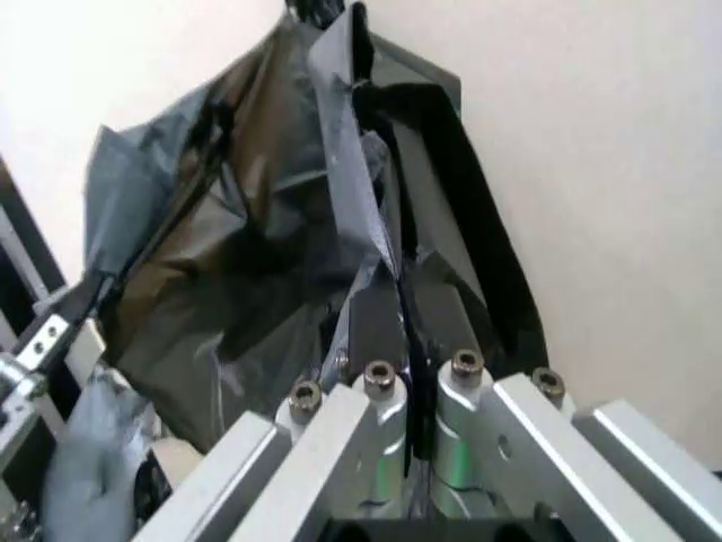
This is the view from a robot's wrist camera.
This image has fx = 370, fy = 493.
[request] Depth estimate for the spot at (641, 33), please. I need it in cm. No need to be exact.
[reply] Roughly 34 cm from the viewpoint.
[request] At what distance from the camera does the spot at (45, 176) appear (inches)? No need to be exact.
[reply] About 24 in from the camera.
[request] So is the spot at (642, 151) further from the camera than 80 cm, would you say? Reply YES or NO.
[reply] NO
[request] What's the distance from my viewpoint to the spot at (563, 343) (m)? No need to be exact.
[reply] Roughly 0.44 m from the viewpoint.
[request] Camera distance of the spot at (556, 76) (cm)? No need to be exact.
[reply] Somewhere near 37 cm.
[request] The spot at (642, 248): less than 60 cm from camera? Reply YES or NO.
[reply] YES
